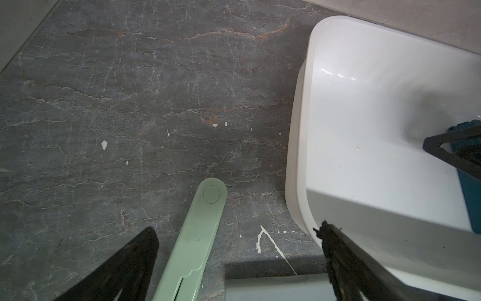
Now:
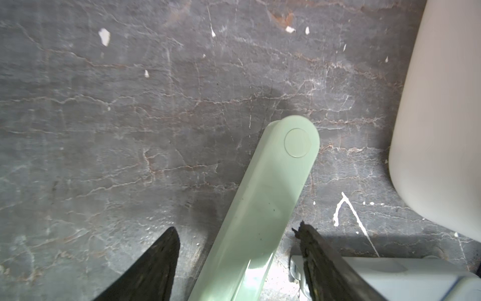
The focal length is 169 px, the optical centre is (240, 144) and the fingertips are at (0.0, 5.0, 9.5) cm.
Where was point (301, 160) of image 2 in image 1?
[214, 205]
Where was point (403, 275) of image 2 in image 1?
[303, 283]
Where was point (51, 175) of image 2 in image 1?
[60, 235]
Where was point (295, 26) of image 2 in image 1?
[219, 123]
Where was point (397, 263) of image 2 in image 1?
[305, 277]
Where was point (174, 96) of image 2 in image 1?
[143, 173]
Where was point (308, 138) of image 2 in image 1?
[218, 190]
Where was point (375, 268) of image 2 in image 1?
[283, 281]
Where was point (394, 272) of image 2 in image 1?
[296, 282]
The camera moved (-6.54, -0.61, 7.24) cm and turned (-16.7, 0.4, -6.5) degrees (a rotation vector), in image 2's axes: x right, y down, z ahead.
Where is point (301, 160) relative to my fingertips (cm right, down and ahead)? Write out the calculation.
Same point in image 1: (214, 205)
Lens distortion: small
Corrected for the turn = (214, 205) rotated by (16.7, -0.4, 6.5) degrees = (211, 150)
Parallax in x = 211 - 301 = -90 px
Pixels from centre = 211 - 240 = -29 px
Depth = (focal length * move right - pixels from centre * move ahead) / parallax = (169 * (-6.54) - (-29) * 7.24) / (-90) = (-1105.26 - (-209.96)) / (-90) = -895.3 / (-90) = 9.9 cm
Right of the camera = (x - centre x) * depth / focal length = (301 - 240) * 9.9 / 169 = 3.6 cm
Down from the camera = (y - centre y) * depth / focal length = (160 - 144) * 9.9 / 169 = 0.9 cm
From the fingertips = (right, down, depth) - fingertips = (3.6, 0.9, 9.9) - (0.0, 5.0, 9.5) = (3.6, -4.1, 0.4) cm
Between the fingers? no
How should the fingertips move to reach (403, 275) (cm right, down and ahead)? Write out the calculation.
Same point in image 1: (303, 283)
Lens distortion: small
Corrected for the turn = (303, 283) rotated by (16.7, -0.4, 6.5) degrees = (280, 219)
Parallax in x = 280 - 403 = -123 px
Pixels from centre = 280 - 240 = 40 px
Depth = (focal length * move right - pixels from centre * move ahead) / parallax = (169 * (-6.54) - 40 * 7.24) / (-123) = (-1105.26 - 289.6) / (-123) = -1394.86 / (-123) = 11.3 cm
Right of the camera: about 11.0 cm
Down from the camera: about 8.2 cm
From the fingertips = (right, down, depth) - fingertips = (11.0, 8.2, 11.3) - (0.0, 5.0, 9.5) = (11.0, 3.2, 1.8) cm
Between the fingers? no
